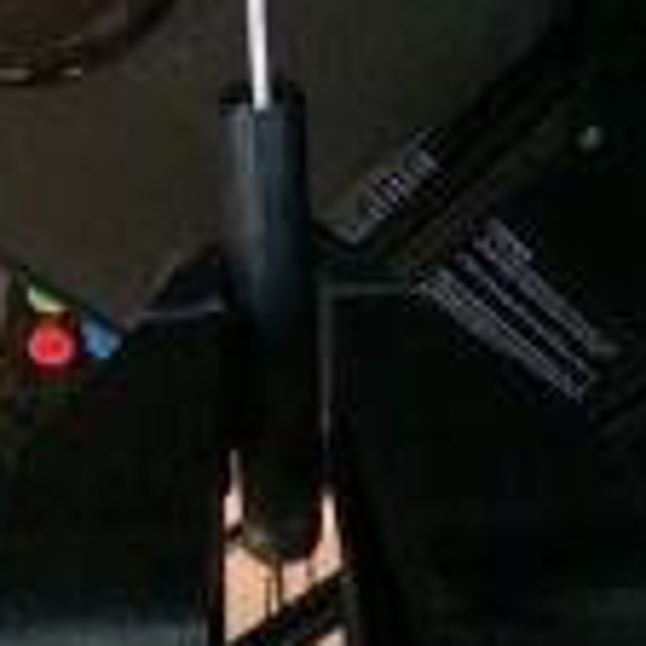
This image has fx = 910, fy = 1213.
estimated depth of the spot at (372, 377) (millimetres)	99
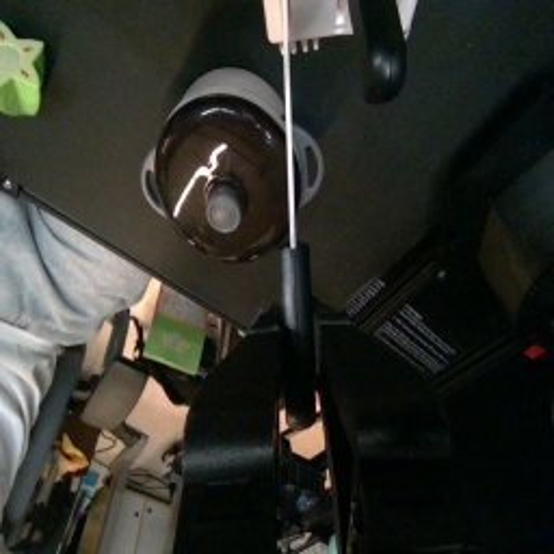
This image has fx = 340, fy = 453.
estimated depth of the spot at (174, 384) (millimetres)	1630
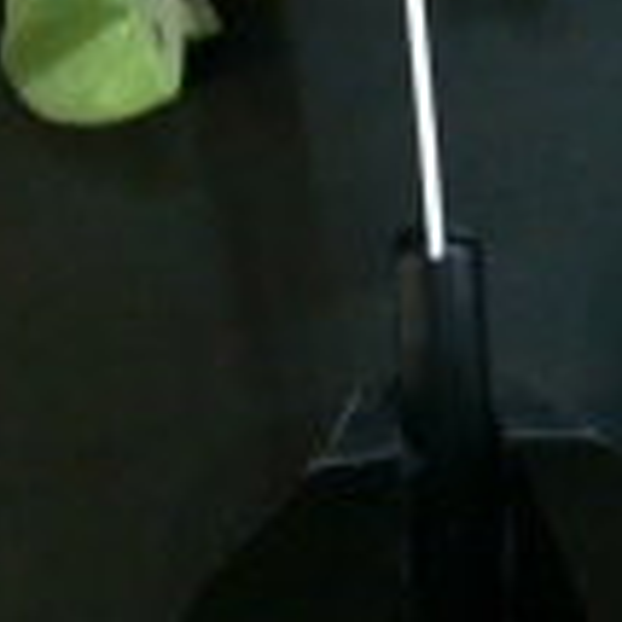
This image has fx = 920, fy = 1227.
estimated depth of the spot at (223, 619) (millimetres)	86
